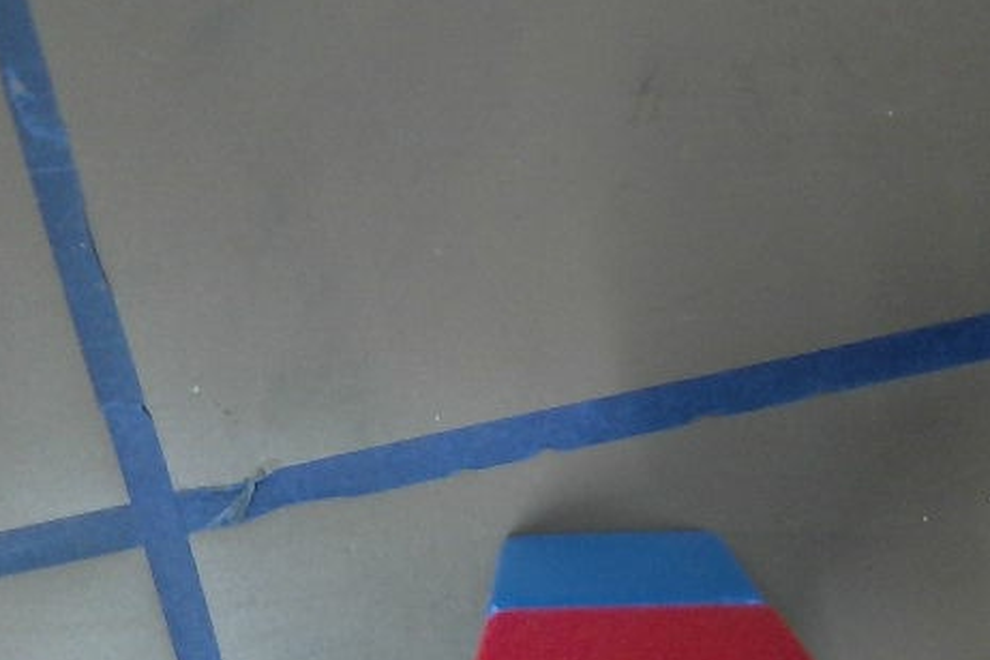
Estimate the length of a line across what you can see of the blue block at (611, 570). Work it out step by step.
Real size ≈ 4.7 cm
Edge pixels: (496, 575), (740, 565)
Size in the image = √((740 - 496)² + (575 - 565)²) = 244 px
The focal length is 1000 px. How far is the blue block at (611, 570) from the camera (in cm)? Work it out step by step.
Depth = focal length × real size / size in the image = 1000 × 4.7 / 244 = 19.3 cm
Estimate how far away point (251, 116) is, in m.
0.207
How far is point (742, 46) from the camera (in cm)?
20.5
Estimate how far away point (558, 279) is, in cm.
21.3
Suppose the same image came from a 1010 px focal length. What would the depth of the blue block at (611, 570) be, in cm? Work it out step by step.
Depth = focal length × real size / size in the image = 1010 × 4.7 / 244 = 19.5 cm
